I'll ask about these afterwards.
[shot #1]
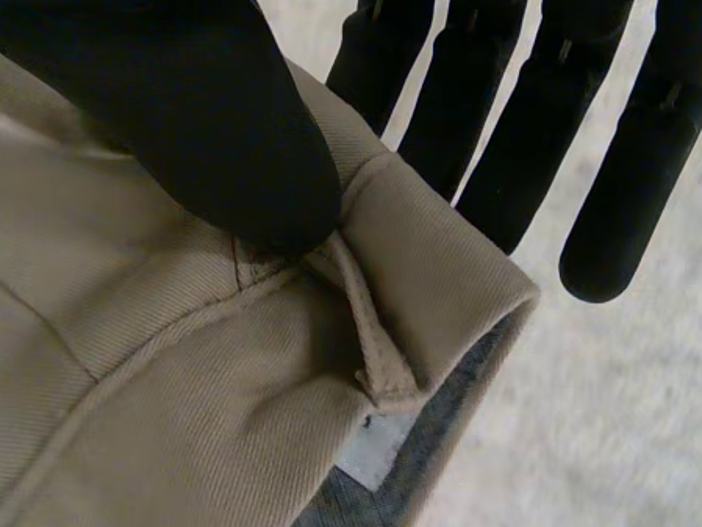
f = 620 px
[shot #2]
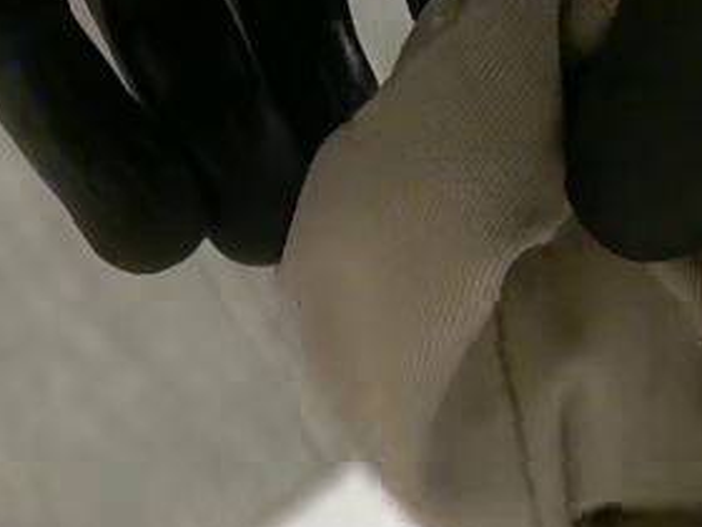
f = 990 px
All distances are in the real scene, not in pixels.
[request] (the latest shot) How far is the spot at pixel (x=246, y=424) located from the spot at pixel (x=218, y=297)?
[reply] 0.09 m
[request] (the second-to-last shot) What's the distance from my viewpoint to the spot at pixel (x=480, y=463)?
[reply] The depth is 0.51 m.
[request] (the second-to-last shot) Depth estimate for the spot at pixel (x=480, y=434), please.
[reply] 0.50 m.
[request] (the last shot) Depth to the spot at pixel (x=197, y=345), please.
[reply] That's 0.65 m.
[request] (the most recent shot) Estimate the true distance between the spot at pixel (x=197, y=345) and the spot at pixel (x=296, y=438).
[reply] About 0.10 m apart.
